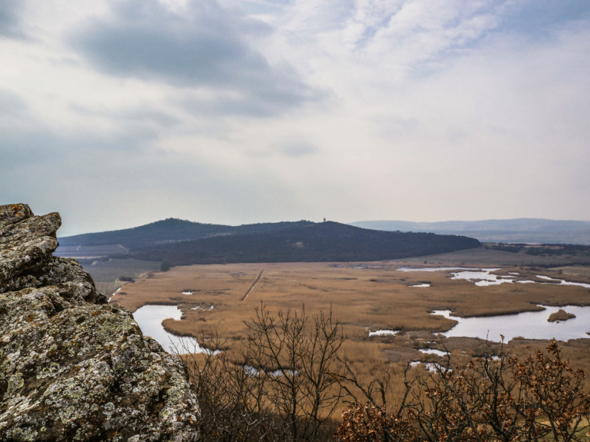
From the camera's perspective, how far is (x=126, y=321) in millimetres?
4335

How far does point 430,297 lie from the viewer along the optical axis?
195ft

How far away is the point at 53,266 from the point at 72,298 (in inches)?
43.3

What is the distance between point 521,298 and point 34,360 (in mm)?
65201

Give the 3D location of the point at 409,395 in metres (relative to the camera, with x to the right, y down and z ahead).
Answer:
(6.36, 9.68, 20.34)

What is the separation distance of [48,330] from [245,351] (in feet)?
84.1

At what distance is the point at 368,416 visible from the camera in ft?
16.4

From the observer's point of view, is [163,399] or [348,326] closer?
[163,399]

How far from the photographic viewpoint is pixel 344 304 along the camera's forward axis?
53.2 m

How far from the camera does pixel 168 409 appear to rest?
352 centimetres

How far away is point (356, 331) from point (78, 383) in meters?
35.7

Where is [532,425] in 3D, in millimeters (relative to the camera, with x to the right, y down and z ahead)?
(3638, 3132, 5578)

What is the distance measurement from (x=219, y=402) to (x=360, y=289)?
59.5 metres

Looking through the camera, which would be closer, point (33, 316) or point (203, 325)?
point (33, 316)

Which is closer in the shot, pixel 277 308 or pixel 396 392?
pixel 396 392

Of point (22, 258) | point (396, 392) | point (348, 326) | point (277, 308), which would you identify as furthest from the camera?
point (277, 308)

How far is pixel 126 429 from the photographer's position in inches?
132

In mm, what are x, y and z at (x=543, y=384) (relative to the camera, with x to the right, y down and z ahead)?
(4715, 3115, 6916)

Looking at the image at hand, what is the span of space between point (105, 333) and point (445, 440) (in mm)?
4857

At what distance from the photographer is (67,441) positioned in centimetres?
318

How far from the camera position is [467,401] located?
22.1 feet

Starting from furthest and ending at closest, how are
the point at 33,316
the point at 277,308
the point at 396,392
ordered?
1. the point at 277,308
2. the point at 396,392
3. the point at 33,316

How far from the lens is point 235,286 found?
74.2m
